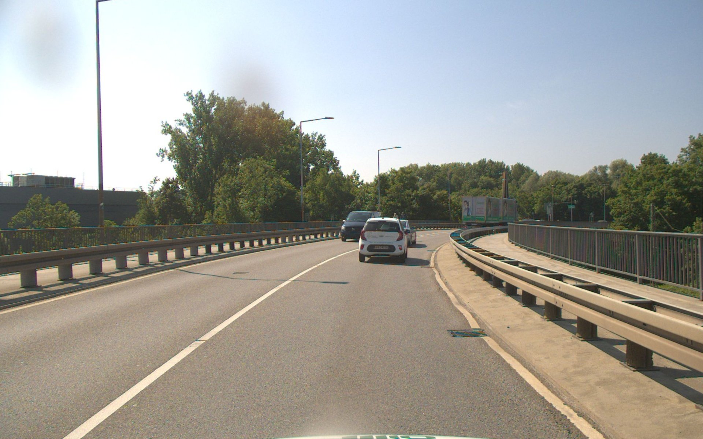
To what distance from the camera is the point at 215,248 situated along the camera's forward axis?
25405mm

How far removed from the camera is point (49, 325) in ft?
26.8

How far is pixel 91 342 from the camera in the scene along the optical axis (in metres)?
7.00

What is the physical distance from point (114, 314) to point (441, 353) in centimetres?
510

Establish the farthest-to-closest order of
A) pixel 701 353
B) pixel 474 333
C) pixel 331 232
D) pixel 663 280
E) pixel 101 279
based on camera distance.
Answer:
pixel 331 232 → pixel 101 279 → pixel 663 280 → pixel 474 333 → pixel 701 353

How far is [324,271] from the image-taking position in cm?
1629

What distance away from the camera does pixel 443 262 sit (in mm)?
19375

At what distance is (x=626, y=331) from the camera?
17.0 ft

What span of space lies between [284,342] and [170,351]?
1.31 metres

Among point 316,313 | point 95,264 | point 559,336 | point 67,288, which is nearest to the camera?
point 559,336

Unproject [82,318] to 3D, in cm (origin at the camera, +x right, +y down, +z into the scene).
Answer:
(-399, 142, 859)

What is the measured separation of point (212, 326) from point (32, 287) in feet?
17.6

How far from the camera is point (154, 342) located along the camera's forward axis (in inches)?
279

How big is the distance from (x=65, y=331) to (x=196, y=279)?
20.6 feet

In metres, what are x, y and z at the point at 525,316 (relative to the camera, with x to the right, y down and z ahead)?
(2.41, 1.37, 8.45)

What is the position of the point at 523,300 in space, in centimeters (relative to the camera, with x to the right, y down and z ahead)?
(273, 133, 971)

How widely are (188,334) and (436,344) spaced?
10.2 feet

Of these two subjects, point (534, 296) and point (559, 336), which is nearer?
point (559, 336)

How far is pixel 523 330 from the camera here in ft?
24.5

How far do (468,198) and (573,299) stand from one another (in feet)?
181

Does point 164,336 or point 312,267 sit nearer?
point 164,336

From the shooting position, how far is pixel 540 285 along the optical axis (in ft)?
26.0

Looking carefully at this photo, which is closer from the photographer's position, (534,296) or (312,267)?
(534,296)
